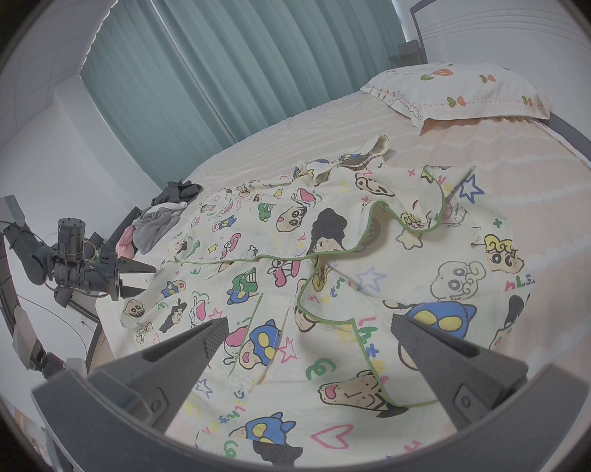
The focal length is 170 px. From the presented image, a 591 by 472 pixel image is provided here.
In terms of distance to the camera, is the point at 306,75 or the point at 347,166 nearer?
the point at 347,166

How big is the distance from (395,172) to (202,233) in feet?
1.14

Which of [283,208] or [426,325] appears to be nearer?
[426,325]

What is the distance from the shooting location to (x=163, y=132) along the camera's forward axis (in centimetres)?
150.2

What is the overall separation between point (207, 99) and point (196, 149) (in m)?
0.58

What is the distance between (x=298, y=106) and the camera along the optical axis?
119.2 cm

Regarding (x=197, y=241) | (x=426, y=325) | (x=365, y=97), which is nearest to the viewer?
(x=426, y=325)

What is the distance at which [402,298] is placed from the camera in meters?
0.11

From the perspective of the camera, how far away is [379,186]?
0.17 metres

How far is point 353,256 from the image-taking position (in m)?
0.15

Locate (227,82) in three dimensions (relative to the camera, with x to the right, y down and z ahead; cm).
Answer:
(-58.5, -126.8, 109.2)

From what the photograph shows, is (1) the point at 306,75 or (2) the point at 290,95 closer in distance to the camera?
(1) the point at 306,75

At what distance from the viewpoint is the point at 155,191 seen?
85.25 inches

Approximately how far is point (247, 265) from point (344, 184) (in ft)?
0.53

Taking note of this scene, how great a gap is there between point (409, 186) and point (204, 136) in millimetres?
1970

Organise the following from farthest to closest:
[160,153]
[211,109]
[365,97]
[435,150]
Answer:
[160,153] → [211,109] → [365,97] → [435,150]

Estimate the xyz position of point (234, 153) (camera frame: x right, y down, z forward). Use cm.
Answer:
(-36.4, -48.2, 93.3)

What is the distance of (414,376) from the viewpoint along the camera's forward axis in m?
0.06

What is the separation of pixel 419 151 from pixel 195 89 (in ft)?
6.12

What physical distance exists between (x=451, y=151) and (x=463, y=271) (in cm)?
21.5

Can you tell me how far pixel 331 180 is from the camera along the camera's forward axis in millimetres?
226

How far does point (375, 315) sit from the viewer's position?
100mm

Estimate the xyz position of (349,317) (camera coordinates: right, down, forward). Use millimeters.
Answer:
(37, 56, 109)
